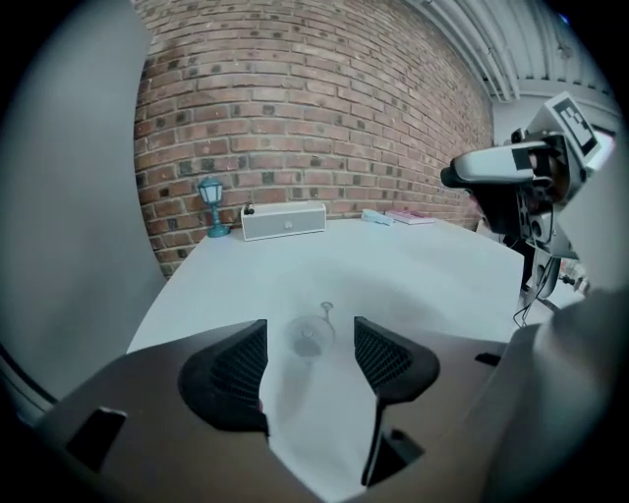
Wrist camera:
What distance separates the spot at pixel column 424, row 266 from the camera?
27.7 centimeters or so.
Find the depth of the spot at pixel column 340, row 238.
Roughly 41.9 centimeters.
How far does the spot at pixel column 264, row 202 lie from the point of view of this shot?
50.0 centimeters.
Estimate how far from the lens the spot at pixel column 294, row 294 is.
Around 21.2 centimeters.
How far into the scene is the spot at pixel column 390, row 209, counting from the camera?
Roughly 71.4 centimeters.
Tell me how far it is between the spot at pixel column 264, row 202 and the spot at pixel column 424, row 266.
About 51.0 centimeters, straight-line.
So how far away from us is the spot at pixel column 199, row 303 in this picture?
It's about 18.1 centimeters away.
